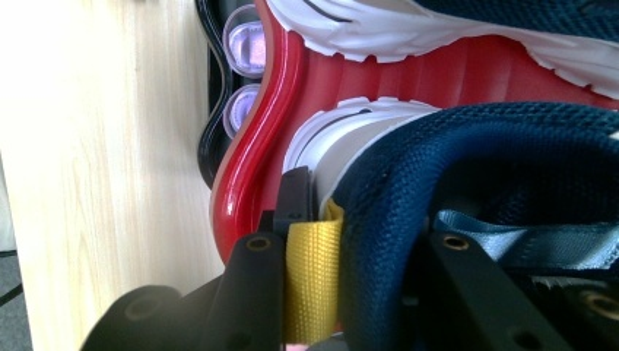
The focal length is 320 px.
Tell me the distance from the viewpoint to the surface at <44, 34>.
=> Its depth is about 36.2 centimeters.
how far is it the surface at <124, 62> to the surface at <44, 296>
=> 32.2 centimeters
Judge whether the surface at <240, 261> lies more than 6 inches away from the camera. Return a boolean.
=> false
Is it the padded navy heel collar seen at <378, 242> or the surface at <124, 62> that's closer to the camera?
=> Closer: the padded navy heel collar seen at <378, 242>
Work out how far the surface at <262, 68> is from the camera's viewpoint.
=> 31.6 centimeters or so.
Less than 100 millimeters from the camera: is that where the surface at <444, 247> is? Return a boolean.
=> true
